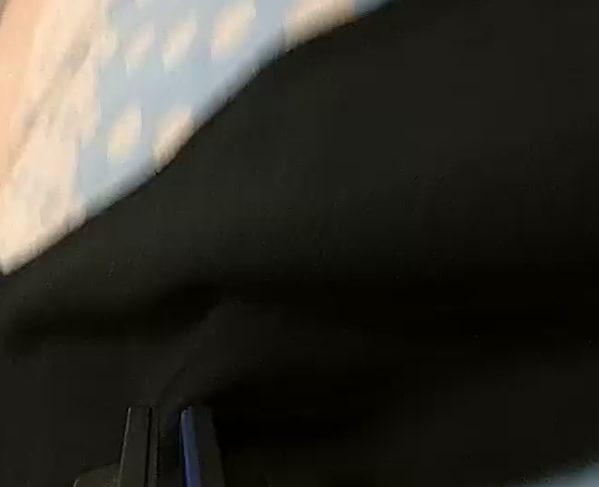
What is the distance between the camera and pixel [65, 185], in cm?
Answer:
Roughly 35.4 cm from the viewpoint.
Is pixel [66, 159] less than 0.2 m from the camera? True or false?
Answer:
False.
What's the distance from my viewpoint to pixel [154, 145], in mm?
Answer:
About 282 mm from the camera.
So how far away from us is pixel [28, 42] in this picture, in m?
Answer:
Depth: 0.665 m.
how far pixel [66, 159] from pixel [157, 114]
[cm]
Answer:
About 11.5 cm apart.
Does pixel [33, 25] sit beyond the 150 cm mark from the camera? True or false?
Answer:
False.
